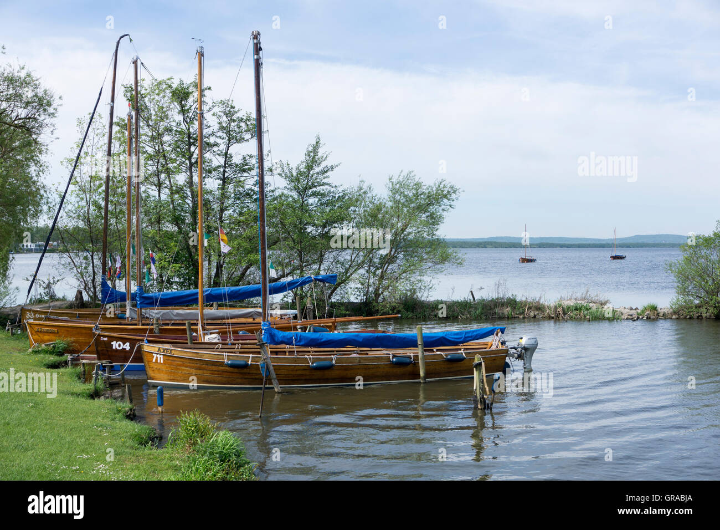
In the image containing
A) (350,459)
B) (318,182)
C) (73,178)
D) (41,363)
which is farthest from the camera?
(318,182)

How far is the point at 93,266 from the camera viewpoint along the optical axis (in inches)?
1240

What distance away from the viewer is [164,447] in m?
11.3

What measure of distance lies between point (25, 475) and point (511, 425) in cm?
1096

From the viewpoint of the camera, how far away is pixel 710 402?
52.6 ft

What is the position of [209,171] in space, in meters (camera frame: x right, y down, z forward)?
(-9.18, -5.70, 32.88)

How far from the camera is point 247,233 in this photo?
31.2 m

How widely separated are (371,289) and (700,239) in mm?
21117

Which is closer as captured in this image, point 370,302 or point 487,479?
point 487,479

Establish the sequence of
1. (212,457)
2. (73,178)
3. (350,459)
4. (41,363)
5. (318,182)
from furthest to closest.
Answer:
(318,182)
(73,178)
(41,363)
(350,459)
(212,457)

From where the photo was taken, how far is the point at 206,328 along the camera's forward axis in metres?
22.5

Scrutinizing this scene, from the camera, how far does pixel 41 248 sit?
3095 cm

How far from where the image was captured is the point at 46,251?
2517cm

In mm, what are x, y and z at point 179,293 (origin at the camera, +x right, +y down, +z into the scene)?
(-7878, 1243, 23453)

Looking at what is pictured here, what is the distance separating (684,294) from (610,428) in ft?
80.2

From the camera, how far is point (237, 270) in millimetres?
34500

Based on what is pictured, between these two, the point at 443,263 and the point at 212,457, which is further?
the point at 443,263

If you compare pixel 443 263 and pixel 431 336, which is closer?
pixel 431 336

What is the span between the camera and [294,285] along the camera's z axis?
76.0 ft

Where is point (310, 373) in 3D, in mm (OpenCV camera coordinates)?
(-1673, 3655, 18172)

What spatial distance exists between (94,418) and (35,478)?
156 inches

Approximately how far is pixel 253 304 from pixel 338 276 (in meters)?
6.52
